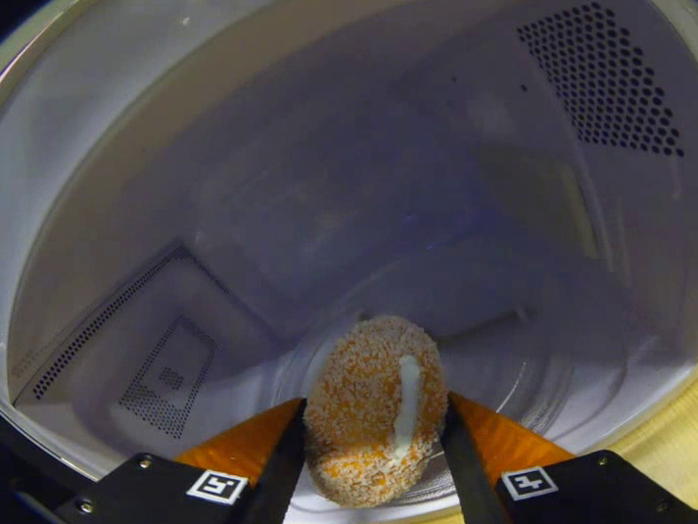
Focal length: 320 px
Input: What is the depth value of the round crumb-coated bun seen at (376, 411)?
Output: 3.9 inches
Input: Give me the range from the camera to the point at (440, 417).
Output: 4.1 inches
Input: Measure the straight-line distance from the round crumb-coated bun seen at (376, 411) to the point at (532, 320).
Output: 4.6 inches
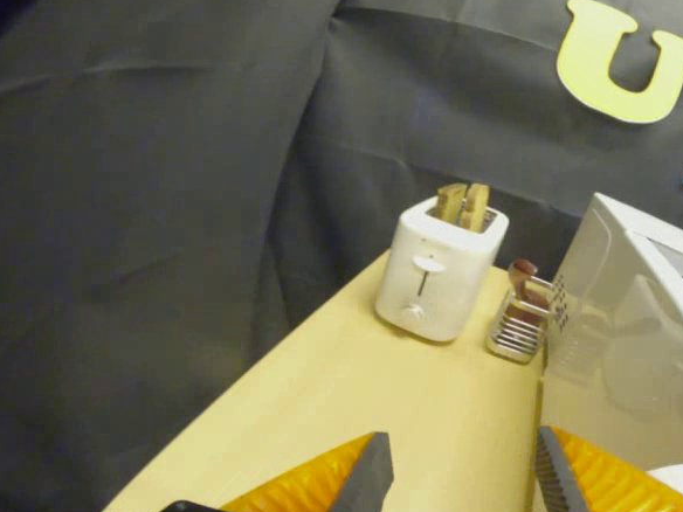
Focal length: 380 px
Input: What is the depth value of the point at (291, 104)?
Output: 30.1 inches
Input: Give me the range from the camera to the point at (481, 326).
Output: 21.6 inches
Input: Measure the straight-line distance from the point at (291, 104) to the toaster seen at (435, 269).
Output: 22.0 inches
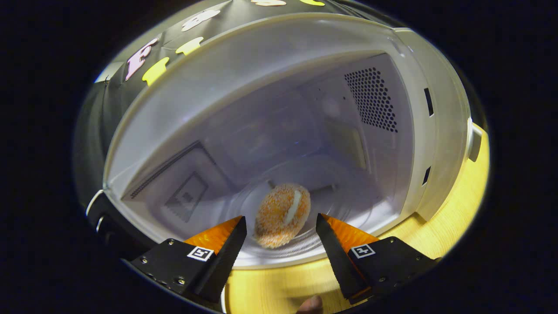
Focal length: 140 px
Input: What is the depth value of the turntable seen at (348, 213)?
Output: 5.8 inches
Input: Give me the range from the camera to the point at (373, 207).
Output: 5.3 inches
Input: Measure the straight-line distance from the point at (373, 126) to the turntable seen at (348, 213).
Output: 4.8 inches
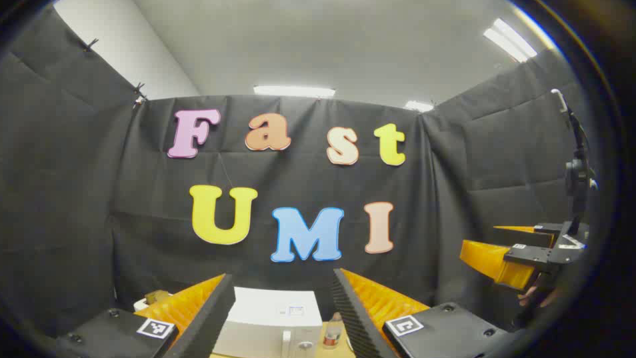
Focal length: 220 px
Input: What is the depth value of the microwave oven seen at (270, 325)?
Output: 19.4 inches
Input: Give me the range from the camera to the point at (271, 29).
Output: 70.7 inches
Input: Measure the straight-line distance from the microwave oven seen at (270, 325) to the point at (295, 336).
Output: 3.5 inches
